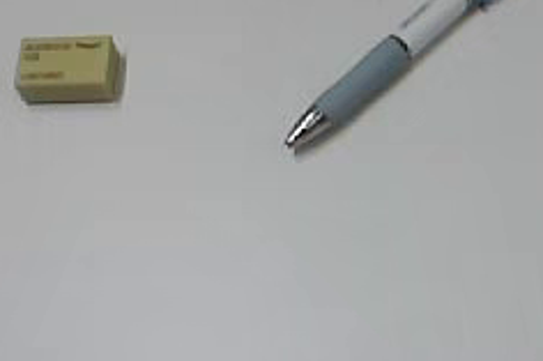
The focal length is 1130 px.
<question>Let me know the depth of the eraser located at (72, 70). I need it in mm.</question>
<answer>Estimated at 386 millimeters.</answer>
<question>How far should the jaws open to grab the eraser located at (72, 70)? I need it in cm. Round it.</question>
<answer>Close to 2 centimeters.</answer>
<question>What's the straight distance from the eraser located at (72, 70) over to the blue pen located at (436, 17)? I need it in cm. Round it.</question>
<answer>Roughly 13 centimeters.</answer>
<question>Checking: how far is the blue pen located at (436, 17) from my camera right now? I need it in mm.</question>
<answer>The camera is 390 millimeters from the blue pen located at (436, 17).</answer>
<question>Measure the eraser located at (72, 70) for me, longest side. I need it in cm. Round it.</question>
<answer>Best guess, 4 centimeters.</answer>
